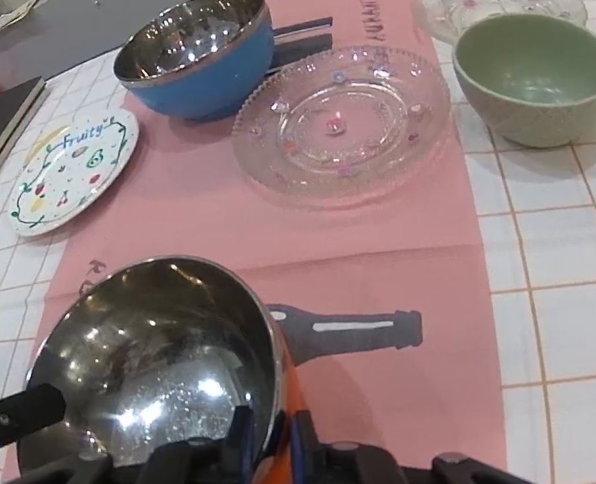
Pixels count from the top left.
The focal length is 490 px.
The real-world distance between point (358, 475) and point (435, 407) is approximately 13.7 centimetres.
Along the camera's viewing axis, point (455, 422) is 20.0 centimetres out.
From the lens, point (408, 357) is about 22.6 centimetres away.
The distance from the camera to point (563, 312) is 21.3 centimetres.
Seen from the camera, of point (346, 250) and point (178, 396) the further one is point (346, 250).
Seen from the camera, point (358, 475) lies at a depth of 8.4 centimetres.
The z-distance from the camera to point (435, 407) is 20.7 centimetres.
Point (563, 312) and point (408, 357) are 8.0 centimetres apart.
